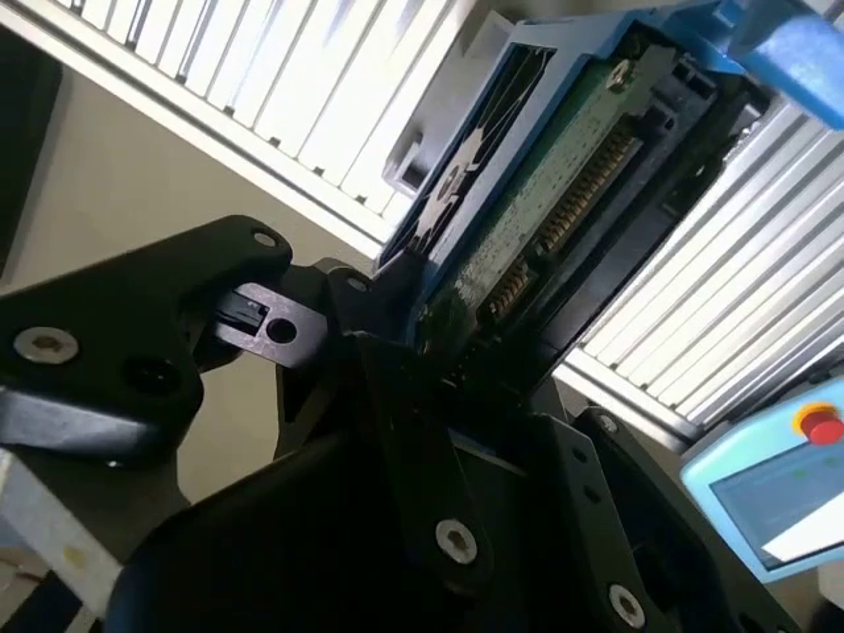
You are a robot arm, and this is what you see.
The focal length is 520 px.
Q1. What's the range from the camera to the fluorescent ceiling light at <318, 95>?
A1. 39.0 cm.

